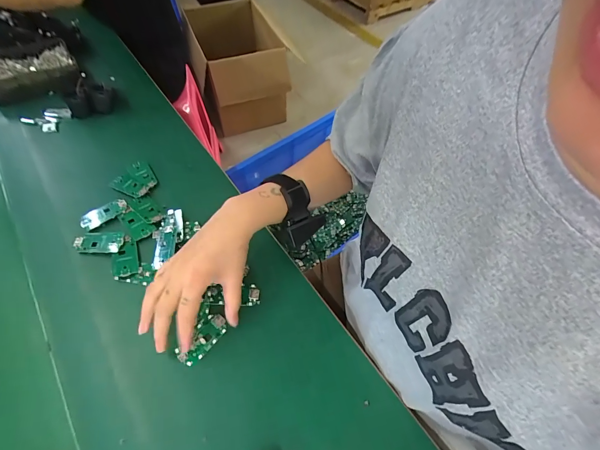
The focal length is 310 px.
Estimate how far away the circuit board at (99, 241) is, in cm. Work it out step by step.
Edges: (73, 243), (124, 243)
Real size ≈ 7.0 cm
Apparent size = 124 - 73 = 51 px
Distance = focal length × real size / apparent size = 310 × 7.0 / 51 = 42.5 cm
